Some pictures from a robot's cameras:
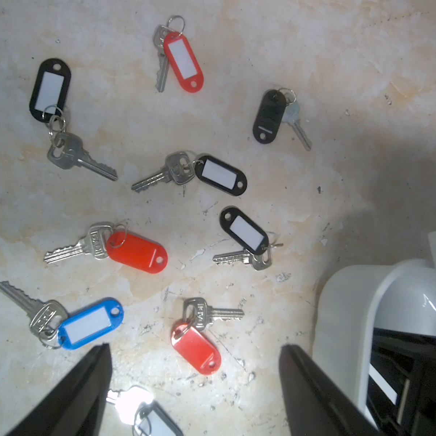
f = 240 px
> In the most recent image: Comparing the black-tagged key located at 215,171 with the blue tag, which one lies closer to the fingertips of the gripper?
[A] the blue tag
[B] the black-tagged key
A
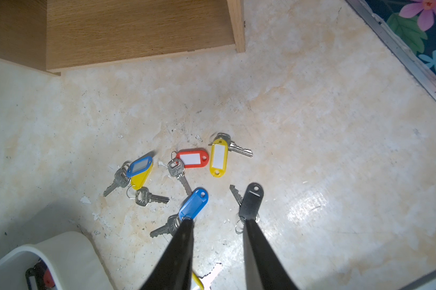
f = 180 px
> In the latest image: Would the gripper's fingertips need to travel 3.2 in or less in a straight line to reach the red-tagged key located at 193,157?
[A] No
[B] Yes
A
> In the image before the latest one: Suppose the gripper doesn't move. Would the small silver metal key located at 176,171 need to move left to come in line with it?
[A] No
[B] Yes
A
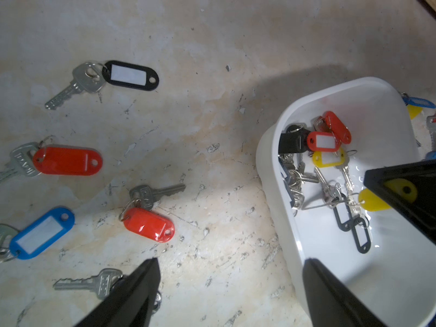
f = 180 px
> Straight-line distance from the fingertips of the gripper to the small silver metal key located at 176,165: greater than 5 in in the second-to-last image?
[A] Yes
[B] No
A
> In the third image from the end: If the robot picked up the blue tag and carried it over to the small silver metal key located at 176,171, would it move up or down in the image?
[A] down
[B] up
B
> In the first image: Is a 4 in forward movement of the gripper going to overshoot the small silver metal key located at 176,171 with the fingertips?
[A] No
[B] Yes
A
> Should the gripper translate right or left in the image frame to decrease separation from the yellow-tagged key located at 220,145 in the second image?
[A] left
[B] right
B
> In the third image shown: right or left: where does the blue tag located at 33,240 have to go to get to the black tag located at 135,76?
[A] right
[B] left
A
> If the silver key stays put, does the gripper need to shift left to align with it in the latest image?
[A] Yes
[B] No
A
